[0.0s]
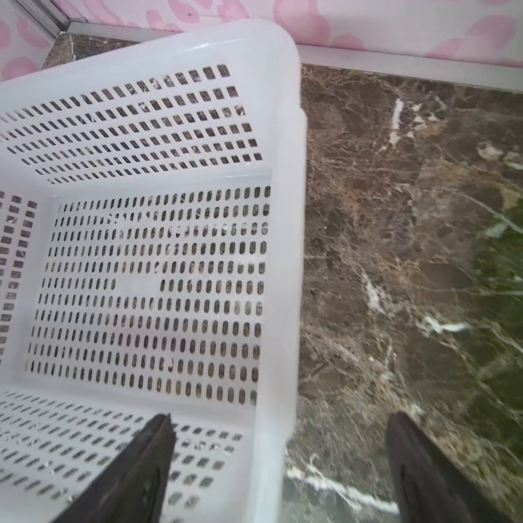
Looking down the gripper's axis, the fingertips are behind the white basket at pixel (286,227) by 0.067 metres.
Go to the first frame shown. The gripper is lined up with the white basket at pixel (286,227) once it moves 0.006 metres to the right and 0.040 metres up.
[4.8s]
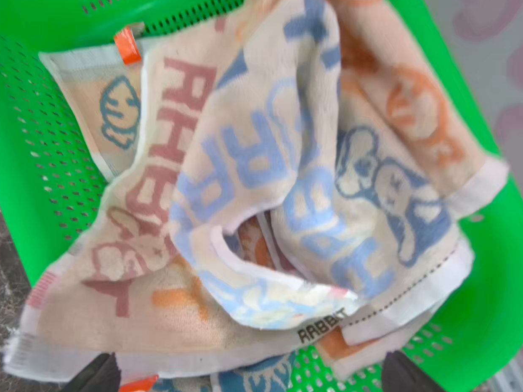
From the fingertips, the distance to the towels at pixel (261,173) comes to 0.107 metres.
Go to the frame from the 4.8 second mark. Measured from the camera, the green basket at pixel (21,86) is 0.180 metres away.
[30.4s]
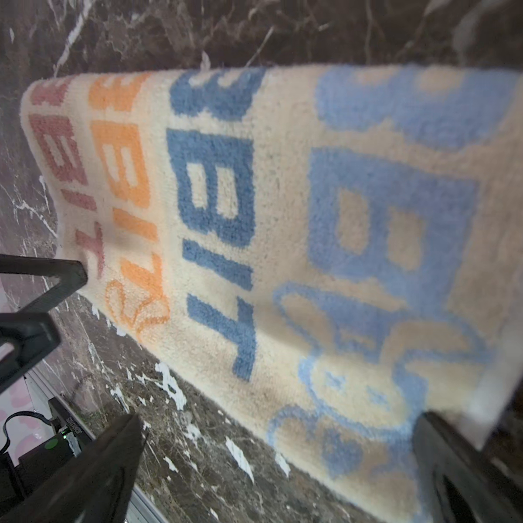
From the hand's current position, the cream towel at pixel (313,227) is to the right.
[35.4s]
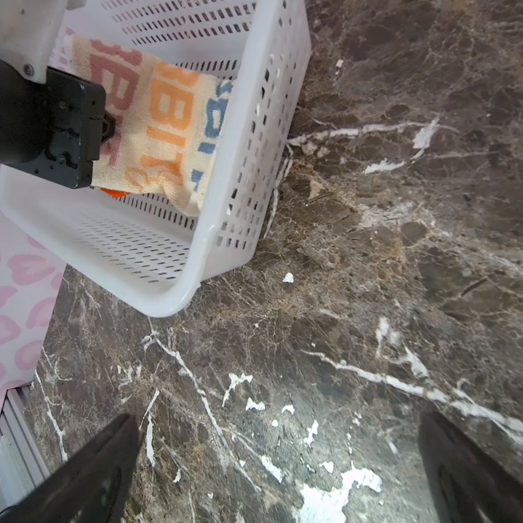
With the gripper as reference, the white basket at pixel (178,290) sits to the left.
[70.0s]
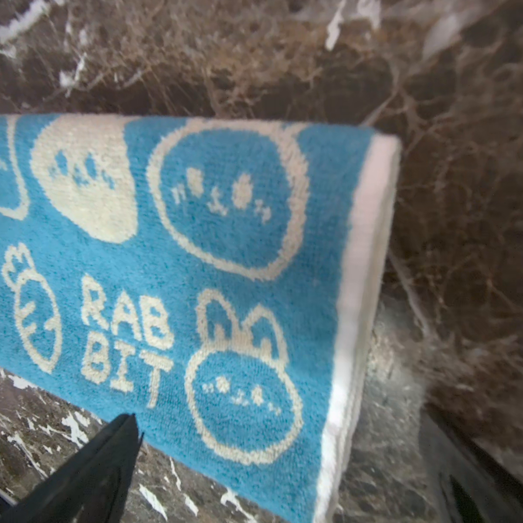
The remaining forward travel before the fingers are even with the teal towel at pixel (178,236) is 0.026 metres.
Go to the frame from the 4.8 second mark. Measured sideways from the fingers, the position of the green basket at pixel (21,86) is 0.143 metres to the left.
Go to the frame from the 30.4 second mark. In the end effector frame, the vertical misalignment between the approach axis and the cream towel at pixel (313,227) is 0.054 metres up.
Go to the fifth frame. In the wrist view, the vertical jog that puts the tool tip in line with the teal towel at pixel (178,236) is 0.052 metres up.
